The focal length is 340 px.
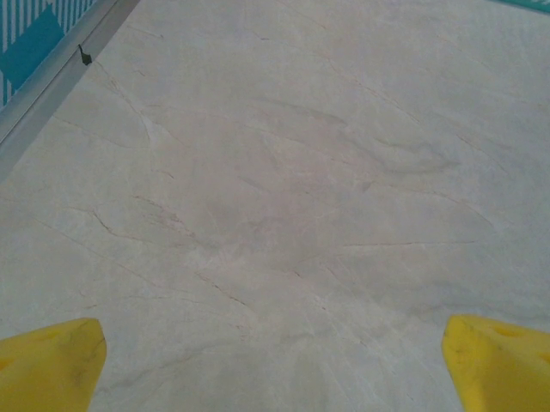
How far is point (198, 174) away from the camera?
10.07 inches

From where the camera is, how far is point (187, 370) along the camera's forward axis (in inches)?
7.84

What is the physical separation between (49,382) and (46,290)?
17.0 cm

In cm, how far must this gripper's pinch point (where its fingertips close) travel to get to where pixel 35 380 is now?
5.4

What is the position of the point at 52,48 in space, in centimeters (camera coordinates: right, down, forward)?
(-23.0, -16.8, 35.3)

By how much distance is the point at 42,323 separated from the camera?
0.669 ft

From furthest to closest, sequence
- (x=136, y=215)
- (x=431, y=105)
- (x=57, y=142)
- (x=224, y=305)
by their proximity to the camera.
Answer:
(x=431, y=105)
(x=57, y=142)
(x=136, y=215)
(x=224, y=305)

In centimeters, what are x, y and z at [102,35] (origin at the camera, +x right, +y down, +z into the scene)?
(-16.5, -16.9, 32.9)

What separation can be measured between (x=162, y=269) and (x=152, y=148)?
0.320 ft

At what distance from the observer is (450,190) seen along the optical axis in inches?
10.47

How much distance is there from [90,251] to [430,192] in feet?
0.830

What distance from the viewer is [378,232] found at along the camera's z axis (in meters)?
0.246

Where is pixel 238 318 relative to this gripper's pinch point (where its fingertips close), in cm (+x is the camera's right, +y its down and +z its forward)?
(-2.1, 3.6, 12.1)

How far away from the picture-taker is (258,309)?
8.54 inches

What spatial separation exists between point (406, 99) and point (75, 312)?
1.011 feet

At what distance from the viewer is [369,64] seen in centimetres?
32.0

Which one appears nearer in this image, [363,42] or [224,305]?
[224,305]

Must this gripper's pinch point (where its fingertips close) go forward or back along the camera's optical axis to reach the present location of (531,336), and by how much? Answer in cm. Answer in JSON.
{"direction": "back", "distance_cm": 1.8}

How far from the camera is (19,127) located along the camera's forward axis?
0.280 m

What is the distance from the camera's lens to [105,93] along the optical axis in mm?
283

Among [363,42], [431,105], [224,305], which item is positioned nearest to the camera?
[224,305]

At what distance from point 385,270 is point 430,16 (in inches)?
11.51

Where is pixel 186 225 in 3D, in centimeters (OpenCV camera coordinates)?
(-5.9, 1.3, 23.8)

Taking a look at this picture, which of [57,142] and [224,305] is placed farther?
[57,142]

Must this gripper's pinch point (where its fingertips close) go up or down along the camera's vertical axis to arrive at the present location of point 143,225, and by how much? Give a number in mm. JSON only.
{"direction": "up", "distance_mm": 22}

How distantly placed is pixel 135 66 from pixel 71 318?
214mm
